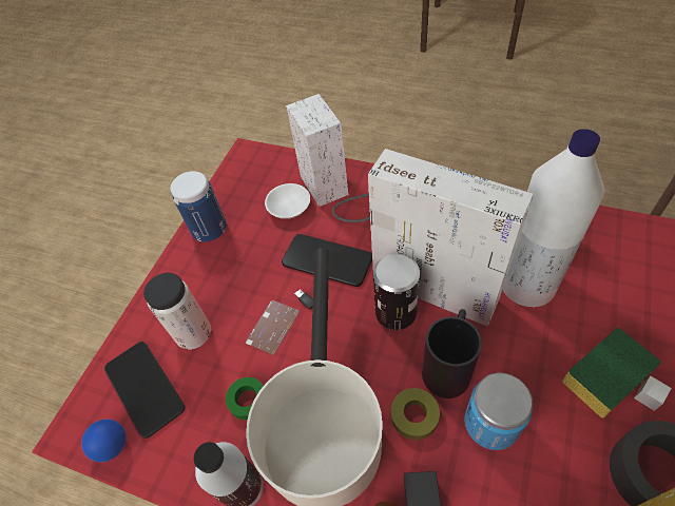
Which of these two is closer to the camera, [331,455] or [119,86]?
[331,455]

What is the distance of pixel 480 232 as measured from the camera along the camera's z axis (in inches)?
25.18

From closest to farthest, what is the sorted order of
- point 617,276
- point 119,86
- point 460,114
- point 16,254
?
point 617,276 → point 16,254 → point 460,114 → point 119,86

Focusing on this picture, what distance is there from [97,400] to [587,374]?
71.5 cm

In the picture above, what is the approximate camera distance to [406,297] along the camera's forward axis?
28.72 inches

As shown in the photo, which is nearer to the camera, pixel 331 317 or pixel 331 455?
pixel 331 455

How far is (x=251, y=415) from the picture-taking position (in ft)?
2.151

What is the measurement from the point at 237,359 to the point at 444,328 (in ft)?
1.062

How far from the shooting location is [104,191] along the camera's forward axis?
6.526 feet

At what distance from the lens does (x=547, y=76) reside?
7.090ft

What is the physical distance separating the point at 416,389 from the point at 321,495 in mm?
210

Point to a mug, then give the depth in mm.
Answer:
(451,349), 759 mm

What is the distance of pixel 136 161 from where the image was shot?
2072 mm

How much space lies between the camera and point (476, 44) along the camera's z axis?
2335 mm

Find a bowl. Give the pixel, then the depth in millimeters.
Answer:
(287, 200), 984 millimeters

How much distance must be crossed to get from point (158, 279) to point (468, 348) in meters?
0.449

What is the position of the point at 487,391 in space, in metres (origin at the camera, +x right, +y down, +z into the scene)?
(0.188, 0.173, 0.642)

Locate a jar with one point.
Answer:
[498,411]

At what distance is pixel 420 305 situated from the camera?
2.730 feet

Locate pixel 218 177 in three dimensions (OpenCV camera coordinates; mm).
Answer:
(-240, -153, 1043)
